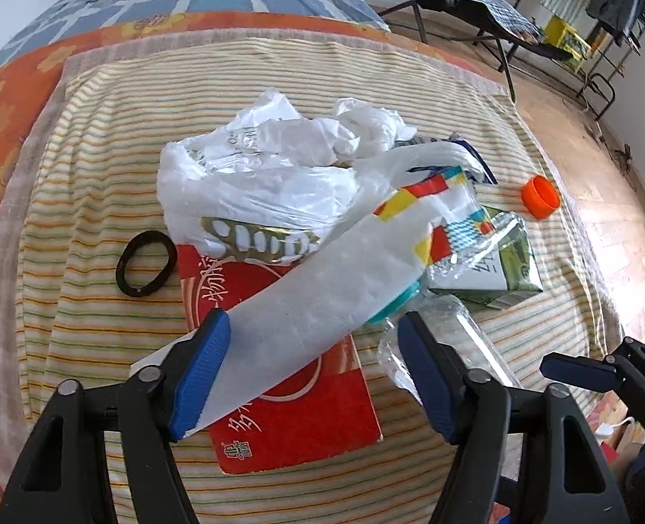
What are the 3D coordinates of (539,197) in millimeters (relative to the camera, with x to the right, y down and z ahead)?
(222, -61, 243)

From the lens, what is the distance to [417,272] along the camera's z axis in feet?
0.41

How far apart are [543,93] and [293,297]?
2150 mm

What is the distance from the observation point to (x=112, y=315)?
0.14m

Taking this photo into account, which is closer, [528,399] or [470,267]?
[528,399]

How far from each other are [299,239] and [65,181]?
0.623 ft

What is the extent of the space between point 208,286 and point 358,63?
296 millimetres

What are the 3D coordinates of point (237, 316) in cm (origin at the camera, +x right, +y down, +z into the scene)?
(-3.5, 2.3, 12.2)

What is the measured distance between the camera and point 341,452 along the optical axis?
11.6 centimetres

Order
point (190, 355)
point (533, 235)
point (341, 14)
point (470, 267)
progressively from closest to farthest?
1. point (190, 355)
2. point (470, 267)
3. point (533, 235)
4. point (341, 14)

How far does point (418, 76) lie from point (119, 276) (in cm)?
37.1

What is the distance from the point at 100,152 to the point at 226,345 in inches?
7.34

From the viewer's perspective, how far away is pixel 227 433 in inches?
4.37

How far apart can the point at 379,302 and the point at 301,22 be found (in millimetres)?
421

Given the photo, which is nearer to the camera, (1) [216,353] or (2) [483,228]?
(1) [216,353]

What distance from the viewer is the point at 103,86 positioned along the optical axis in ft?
0.64

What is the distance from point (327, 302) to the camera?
4.81 inches

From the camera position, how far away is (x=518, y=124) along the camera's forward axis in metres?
0.33

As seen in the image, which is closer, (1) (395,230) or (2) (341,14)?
(1) (395,230)

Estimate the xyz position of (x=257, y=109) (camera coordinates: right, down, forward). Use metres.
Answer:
(-0.038, -0.090, 0.159)

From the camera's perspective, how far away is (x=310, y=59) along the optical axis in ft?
0.88

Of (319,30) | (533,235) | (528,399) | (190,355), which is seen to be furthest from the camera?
(319,30)

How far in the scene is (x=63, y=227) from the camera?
145 millimetres
